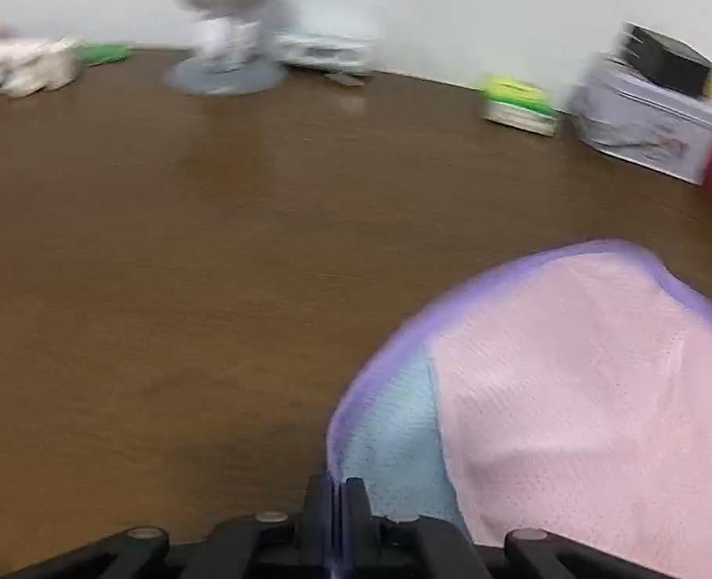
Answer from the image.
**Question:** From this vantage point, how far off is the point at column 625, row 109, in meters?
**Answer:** 0.383 meters

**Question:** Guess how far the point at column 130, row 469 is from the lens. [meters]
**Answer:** 0.163 meters

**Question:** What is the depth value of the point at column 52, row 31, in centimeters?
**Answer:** 46.3 centimeters

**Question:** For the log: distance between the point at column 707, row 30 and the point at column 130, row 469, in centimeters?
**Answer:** 51.1 centimeters

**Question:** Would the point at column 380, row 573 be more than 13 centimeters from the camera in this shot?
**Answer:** no

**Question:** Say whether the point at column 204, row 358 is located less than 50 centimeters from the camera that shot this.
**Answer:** yes

